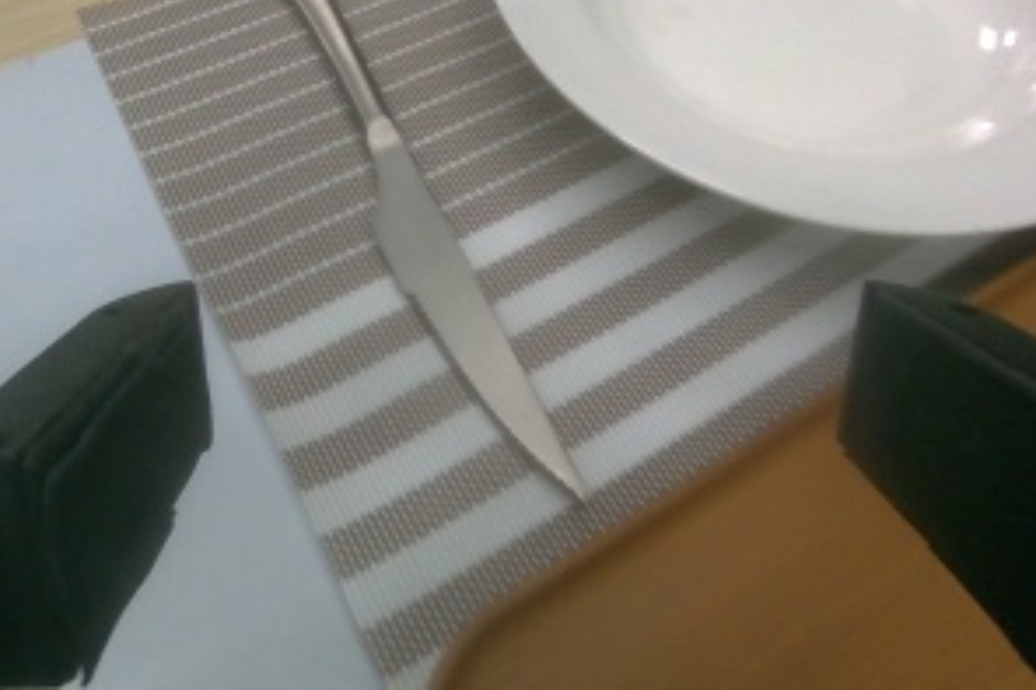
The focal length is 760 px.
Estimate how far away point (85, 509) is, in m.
0.067
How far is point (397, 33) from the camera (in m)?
0.264
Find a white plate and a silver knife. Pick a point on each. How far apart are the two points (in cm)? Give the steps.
White plate: at (827, 8), depth ~ 26.2 cm
Silver knife: at (407, 201), depth ~ 22.7 cm
Difference in the image plane ~ 16.0 cm
Depth difference = 26.2 - 22.7 = 3.5 cm
Total distance = sqrt(difference in the image plane**2 + depth difference**2) = sqrt(16.0**2 + 3.5**2) = 16.4 cm
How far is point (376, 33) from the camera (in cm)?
26.4
